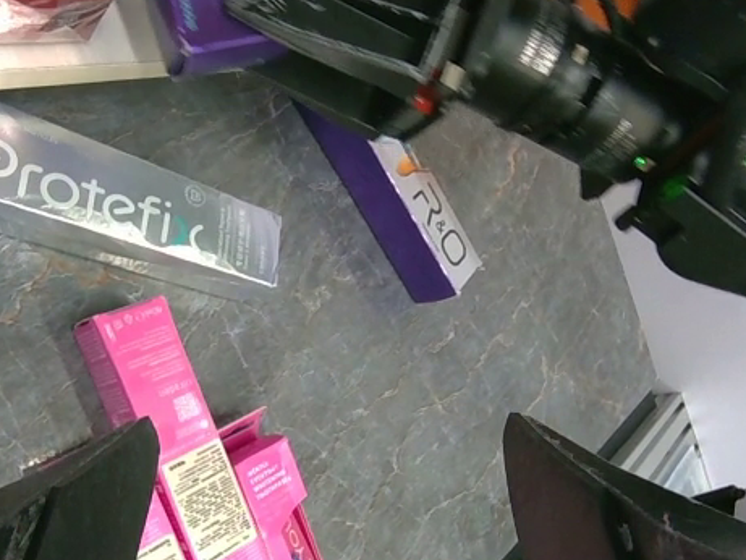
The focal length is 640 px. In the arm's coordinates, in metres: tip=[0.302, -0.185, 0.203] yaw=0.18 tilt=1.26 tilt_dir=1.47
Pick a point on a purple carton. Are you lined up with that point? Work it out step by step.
Purple carton: at (408, 212)
Spot straight below the gripper: (63, 481)
Offset right in the image ~ 0.193 m
Offset up in the image ~ 0.186 m
Image right, in the arm's axes = (cos(yaw), sin(yaw)) = (cos(0.18), sin(0.18)) = (0.984, 0.179)
Image up, in the arm's axes = (-sin(yaw), cos(yaw)) = (-0.179, 0.984)
Move = offset right * image right + offset up * image up = 0.193 * (0.984, 0.179) + 0.186 * (-0.179, 0.984) = (0.157, 0.218) m
Target = tip + move = (0.302, -0.185) + (0.157, 0.218) = (0.459, 0.033) m
Length of the move = sqrt(0.157**2 + 0.218**2) = 0.269 m
Lined up (within 0.02 m)? 0.269 >= 0.02, so no
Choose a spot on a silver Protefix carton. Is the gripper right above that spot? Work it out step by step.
Silver Protefix carton: at (5, 172)
Spot straight below the gripper: (63, 481)
Offset right in the image ~ -0.051 m
Offset up in the image ~ 0.121 m
Image right, in the arm's axes = (cos(yaw), sin(yaw)) = (cos(0.18), sin(0.18)) = (0.984, 0.179)
Image up, in the arm's axes = (-sin(yaw), cos(yaw)) = (-0.179, 0.984)
Move = offset right * image right + offset up * image up = -0.051 * (0.984, 0.179) + 0.121 * (-0.179, 0.984) = (-0.072, 0.110) m
Target = tip + move = (0.302, -0.185) + (-0.072, 0.110) = (0.230, -0.075) m
Length of the move = sqrt((-0.072)**2 + 0.110**2) = 0.131 m
Lined up (within 0.02 m)? 0.131 >= 0.02, so no
